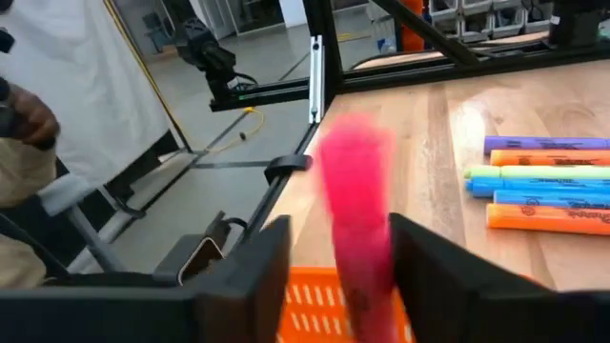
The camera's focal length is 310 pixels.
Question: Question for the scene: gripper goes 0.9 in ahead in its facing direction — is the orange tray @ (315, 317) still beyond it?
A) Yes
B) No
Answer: A

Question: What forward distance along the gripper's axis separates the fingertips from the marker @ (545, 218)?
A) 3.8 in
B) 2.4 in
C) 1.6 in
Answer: A

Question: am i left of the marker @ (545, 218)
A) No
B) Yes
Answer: B

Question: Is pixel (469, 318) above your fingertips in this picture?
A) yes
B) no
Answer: B

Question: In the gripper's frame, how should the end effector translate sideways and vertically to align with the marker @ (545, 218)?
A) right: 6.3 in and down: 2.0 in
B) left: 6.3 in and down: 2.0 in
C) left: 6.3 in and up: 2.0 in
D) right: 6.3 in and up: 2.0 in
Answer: A

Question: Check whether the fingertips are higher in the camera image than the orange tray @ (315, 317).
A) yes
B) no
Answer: A

